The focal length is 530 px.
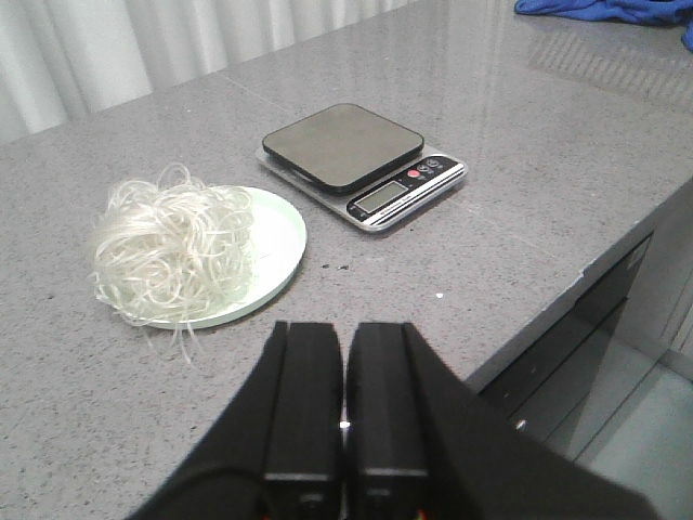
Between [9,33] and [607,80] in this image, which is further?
[607,80]

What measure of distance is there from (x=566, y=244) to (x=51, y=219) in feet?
1.685

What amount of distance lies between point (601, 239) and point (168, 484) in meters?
0.488

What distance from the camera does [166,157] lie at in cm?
64.3

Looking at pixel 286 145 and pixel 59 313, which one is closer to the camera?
pixel 59 313

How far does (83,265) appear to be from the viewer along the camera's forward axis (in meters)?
0.497

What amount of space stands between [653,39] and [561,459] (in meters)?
0.954

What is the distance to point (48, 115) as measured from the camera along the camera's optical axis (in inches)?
28.31

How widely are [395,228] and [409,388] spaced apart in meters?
0.422

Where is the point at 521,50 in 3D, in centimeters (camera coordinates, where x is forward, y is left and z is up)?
(83.5, -27.2, 29.0)

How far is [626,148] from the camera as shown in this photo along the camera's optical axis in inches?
23.56

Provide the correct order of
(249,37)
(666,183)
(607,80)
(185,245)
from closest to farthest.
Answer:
(185,245) < (666,183) < (607,80) < (249,37)

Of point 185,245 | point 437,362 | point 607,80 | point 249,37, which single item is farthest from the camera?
point 249,37

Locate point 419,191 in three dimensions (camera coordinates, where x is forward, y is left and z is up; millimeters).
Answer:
(522, -71, 44)

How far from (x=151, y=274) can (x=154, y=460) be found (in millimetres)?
133

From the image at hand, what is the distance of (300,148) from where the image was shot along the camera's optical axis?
1.855 ft

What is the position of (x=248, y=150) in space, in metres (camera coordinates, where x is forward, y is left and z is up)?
(0.644, 0.120, 0.104)

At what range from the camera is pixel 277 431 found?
0.079m

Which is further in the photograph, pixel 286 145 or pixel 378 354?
pixel 286 145

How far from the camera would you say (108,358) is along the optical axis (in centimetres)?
41.2

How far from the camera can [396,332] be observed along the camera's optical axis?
0.365 ft

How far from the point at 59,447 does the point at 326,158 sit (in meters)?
0.339

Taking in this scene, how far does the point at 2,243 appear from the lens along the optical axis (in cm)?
53.3
